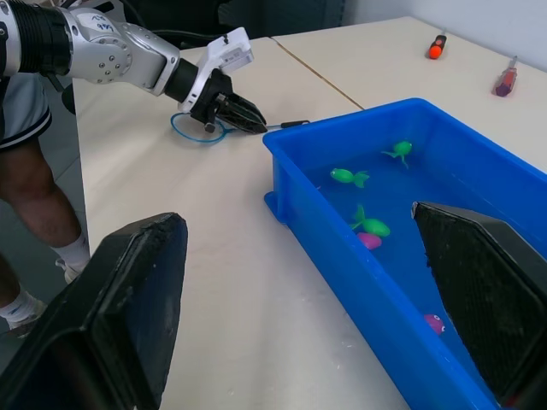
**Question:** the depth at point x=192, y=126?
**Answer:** about 45.0 cm

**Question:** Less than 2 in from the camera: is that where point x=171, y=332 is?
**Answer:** no

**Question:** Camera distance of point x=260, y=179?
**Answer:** about 38.0 cm

